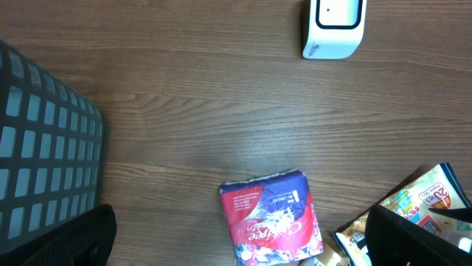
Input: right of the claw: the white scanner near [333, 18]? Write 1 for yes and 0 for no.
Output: 1
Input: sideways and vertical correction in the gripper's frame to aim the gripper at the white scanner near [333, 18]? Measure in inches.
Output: right 6.1 in, up 2.8 in
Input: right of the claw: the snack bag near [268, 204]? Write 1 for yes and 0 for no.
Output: 1
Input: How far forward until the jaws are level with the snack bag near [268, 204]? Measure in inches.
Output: 7.8 in
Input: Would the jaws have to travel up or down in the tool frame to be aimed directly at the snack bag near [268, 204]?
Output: down
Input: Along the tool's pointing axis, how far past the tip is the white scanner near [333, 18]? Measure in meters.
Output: 0.353 m
